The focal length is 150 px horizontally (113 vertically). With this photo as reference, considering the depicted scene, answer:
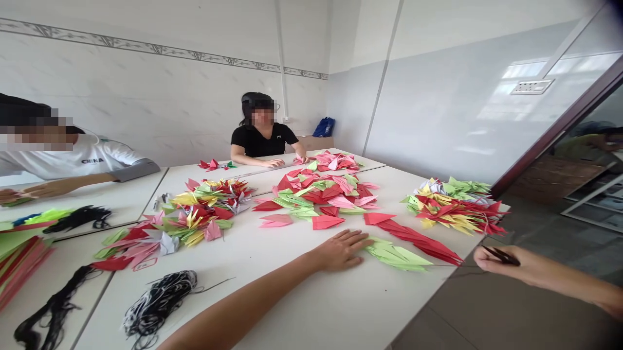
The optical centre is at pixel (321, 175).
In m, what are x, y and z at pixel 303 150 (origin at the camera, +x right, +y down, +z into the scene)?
(-0.151, -0.277, 1.271)

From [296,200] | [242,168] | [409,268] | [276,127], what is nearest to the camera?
[409,268]

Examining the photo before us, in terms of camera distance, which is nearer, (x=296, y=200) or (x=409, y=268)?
(x=409, y=268)

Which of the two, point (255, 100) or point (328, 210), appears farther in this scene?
point (255, 100)

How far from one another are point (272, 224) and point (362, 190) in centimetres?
39.7

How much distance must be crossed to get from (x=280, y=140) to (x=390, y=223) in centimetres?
114.8

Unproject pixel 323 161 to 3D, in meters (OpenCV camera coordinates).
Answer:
(0.016, -0.127, 1.043)

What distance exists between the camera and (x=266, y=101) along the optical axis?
1.011 m

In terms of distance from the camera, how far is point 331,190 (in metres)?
0.655

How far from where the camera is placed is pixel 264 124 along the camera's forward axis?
3.682 feet

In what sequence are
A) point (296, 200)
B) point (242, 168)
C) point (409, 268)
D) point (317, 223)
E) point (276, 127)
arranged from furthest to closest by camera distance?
point (276, 127)
point (242, 168)
point (296, 200)
point (317, 223)
point (409, 268)

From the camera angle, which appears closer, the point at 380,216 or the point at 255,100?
the point at 380,216

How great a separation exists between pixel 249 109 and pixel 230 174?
55.9cm

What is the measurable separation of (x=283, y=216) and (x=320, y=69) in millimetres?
2485

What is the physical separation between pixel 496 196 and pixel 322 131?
211.3 centimetres

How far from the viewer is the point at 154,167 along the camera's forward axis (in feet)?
2.892

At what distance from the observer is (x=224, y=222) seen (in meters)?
0.473

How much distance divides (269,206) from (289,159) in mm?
573

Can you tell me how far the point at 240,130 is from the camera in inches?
44.79

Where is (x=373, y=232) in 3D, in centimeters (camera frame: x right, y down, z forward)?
(15.8, 23.4, 47.1)

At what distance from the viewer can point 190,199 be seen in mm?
512

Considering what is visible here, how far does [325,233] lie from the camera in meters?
0.460

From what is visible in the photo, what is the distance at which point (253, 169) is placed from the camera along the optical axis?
934 millimetres
